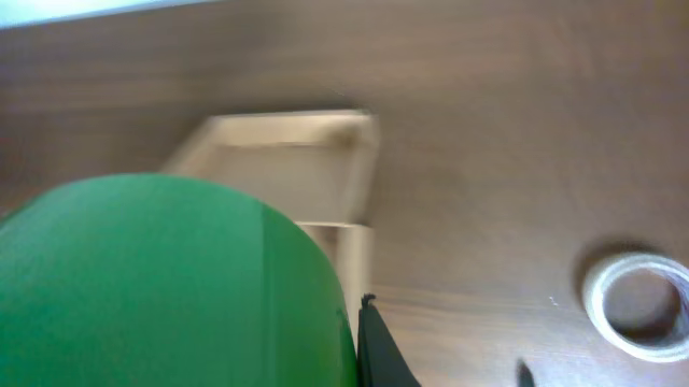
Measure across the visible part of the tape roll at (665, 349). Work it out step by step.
Actual size ≈ 10.0 cm
Edge pixels: (635, 253), (635, 356)
Size in the image = 356 - 253 = 103 px
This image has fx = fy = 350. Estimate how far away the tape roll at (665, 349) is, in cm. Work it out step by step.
Depth = focal length * actual size / size in the image = 350 * 10.0 / 103 = 34.0 cm
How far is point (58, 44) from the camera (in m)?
0.56
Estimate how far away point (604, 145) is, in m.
0.36
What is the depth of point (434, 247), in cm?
39.1
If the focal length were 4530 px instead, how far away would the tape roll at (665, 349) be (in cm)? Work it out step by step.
Depth = focal length * actual size / size in the image = 4530 * 10.0 / 103 = 439.8 cm
